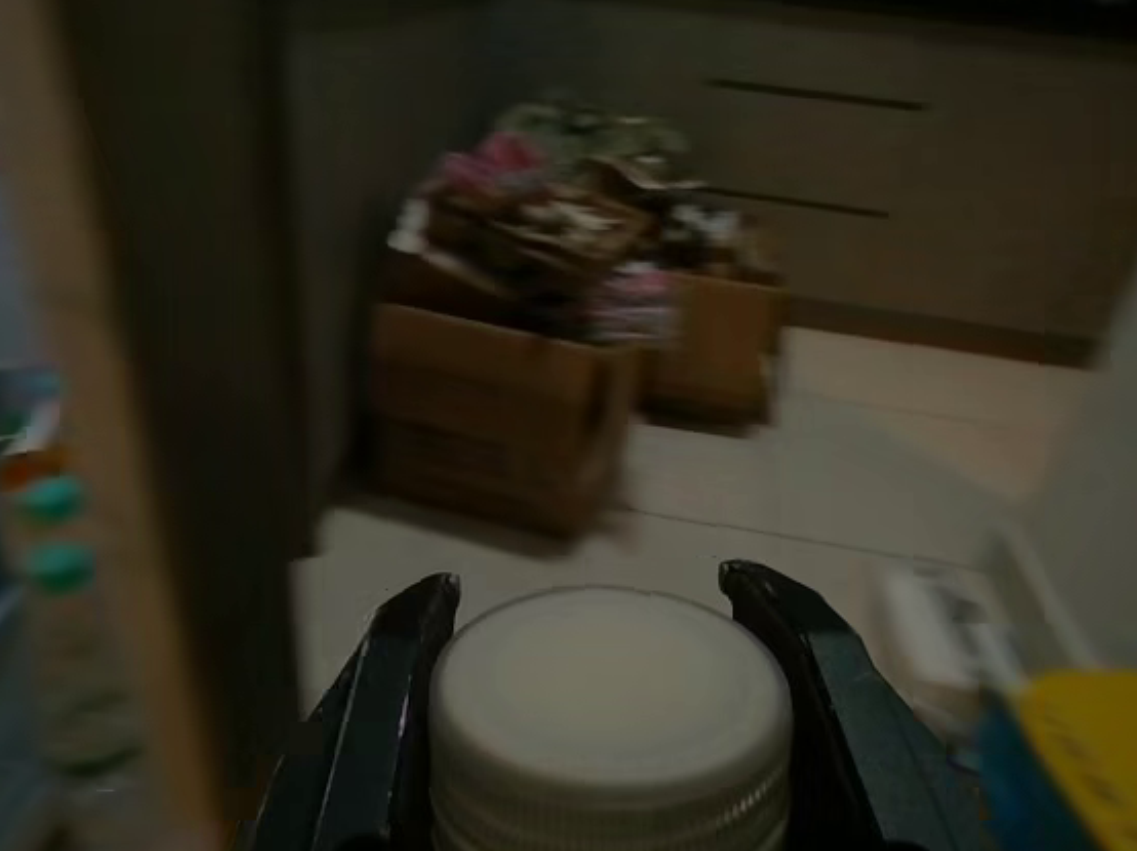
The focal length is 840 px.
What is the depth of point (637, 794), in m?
0.066
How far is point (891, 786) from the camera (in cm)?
6.6
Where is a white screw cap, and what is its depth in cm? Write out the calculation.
Pixel: (606, 726)
Opposite edges: (434, 752), (787, 752)
Size in the image = 787 − 434 = 353 px
Actual size ≈ 3.1 cm
Distance = focal length × actual size ÷ size in the image = 840 × 3.1 ÷ 353 = 7.4 cm
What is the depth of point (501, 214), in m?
1.264
